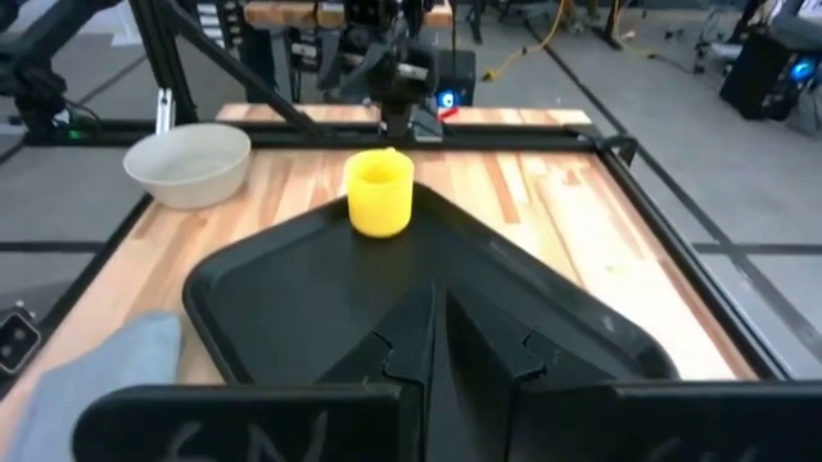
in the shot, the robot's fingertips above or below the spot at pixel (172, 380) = above
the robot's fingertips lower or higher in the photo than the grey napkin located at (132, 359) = higher
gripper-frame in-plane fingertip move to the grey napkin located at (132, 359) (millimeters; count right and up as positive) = (-261, -188)
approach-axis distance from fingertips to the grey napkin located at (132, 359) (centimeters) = 21.3
